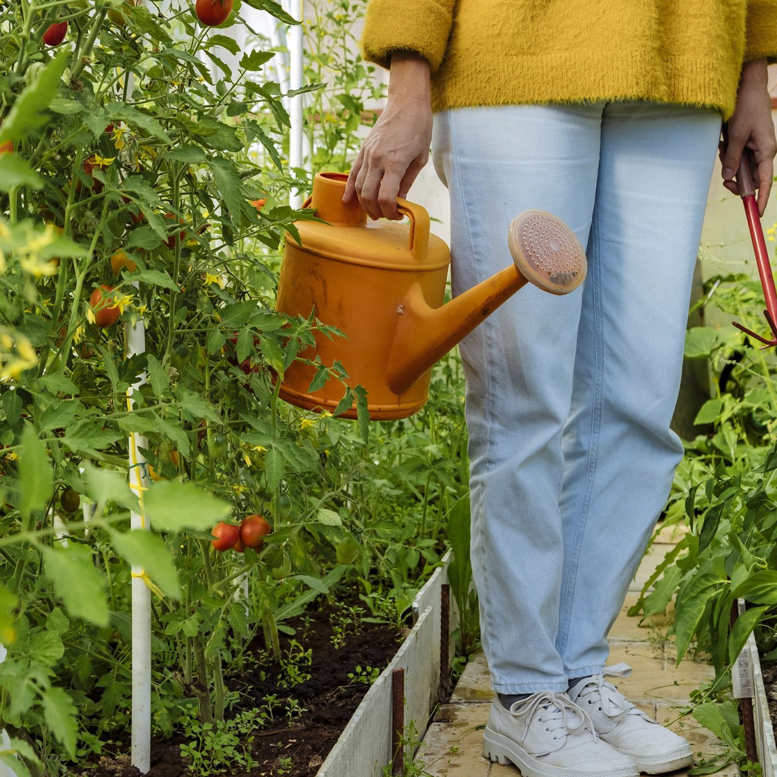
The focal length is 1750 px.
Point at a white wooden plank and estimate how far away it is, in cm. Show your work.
Location: (379, 704)
Edges: (349, 774), (446, 557)
Apparent span = √((446 - 349)² + (774 - 557)²) = 238 px
Real span ≈ 29.4 cm
Depth = focal length · real span / apparent span = 1750 · 29.4 / 238 = 216.2 cm
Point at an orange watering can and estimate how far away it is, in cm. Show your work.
Location: (399, 297)
Edges: (282, 311), (578, 243)
Apparent span = √((578 - 282)² + (311 - 243)²) = 304 px
Real span ≈ 35.6 cm
Depth = focal length · real span / apparent span = 1750 · 35.6 / 304 = 204.9 cm
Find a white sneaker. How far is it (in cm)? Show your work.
Location: (629, 725)
Edges: (581, 681), (679, 768)
Apparent span = √((679 - 581)² + (768 - 681)²) = 131 px
Real span ≈ 16.8 cm
Depth = focal length · real span / apparent span = 1750 · 16.8 / 131 = 224.4 cm
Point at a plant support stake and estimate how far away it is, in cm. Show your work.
Location: (141, 578)
Edges: (136, 318), (145, 772)
Apparent span = √((145 - 136)² + (772 - 318)²) = 454 px
Real span ≈ 48.9 cm
Depth = focal length · real span / apparent span = 1750 · 48.9 / 454 = 188.5 cm
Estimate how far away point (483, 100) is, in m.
2.141
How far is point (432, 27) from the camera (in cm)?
211.0
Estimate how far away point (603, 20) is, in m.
2.123
